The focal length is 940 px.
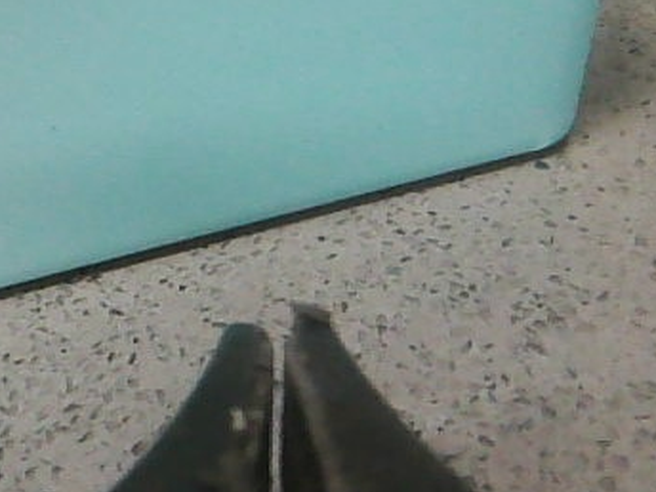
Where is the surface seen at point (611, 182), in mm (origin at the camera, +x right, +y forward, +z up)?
(62, 210, 14)

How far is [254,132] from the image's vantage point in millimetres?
180

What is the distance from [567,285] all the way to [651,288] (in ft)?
0.050

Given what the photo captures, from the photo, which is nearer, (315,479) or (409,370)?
(315,479)

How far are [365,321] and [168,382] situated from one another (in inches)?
1.53

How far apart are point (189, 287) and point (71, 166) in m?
0.036

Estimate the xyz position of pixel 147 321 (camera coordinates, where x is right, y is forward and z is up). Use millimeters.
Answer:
(-35, 185, -15)

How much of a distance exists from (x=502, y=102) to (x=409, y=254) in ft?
0.122

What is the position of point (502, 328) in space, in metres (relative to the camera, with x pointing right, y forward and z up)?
(0.032, 0.180, -0.015)

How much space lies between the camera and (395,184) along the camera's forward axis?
0.669 feet

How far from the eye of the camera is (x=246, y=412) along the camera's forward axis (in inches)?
3.50

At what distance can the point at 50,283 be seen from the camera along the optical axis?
193 millimetres

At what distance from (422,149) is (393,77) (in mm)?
22

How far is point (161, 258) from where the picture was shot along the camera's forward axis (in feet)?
0.647

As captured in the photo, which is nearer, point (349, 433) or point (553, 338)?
point (349, 433)

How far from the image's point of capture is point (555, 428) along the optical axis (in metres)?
0.164

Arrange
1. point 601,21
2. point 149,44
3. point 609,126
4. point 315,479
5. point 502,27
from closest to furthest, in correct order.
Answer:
point 315,479, point 149,44, point 502,27, point 609,126, point 601,21

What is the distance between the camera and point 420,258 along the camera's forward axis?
194 millimetres

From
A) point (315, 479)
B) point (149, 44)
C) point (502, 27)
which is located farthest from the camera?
point (502, 27)

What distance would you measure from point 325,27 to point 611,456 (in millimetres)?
87

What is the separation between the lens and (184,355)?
7.00 inches

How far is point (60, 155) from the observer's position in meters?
0.170

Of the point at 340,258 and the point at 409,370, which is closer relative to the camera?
the point at 409,370
